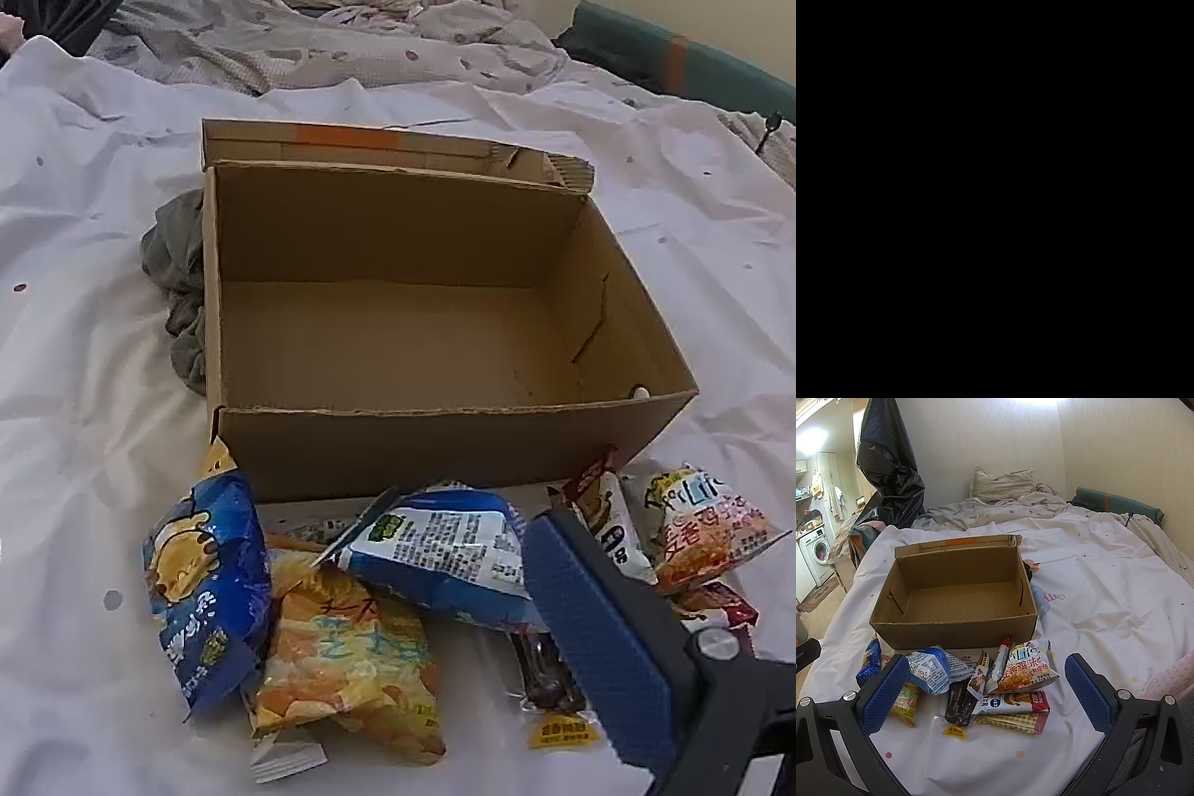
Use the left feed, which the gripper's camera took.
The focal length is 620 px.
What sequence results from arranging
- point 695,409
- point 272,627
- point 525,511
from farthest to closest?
1. point 695,409
2. point 525,511
3. point 272,627

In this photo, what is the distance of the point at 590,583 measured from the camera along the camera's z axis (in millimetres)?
92

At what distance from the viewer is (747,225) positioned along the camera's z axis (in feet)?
2.429

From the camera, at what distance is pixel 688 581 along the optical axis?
0.972ft

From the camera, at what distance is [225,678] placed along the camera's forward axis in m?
0.218

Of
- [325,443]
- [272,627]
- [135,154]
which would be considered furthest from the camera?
[135,154]

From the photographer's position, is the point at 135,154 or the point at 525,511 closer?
the point at 525,511

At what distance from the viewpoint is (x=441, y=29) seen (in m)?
1.194

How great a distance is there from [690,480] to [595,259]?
19.1cm

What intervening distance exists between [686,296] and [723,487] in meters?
0.305

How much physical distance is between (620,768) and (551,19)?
2.049m

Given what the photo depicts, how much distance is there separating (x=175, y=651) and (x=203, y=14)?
1.426 metres

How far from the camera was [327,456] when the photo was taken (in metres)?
0.300

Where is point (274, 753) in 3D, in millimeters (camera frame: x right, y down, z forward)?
(-41, 142, 214)

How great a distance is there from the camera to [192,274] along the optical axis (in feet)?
1.420

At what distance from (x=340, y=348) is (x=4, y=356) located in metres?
0.236

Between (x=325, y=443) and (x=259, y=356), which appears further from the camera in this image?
(x=259, y=356)

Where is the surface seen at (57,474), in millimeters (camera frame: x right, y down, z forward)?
(-190, 47, 312)

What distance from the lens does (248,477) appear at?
1.001 feet

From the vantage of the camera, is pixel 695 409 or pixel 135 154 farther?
pixel 135 154

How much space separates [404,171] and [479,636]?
0.931 ft

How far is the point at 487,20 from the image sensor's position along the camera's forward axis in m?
1.211

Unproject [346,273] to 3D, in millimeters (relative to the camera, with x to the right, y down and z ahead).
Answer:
(-37, -92, 450)
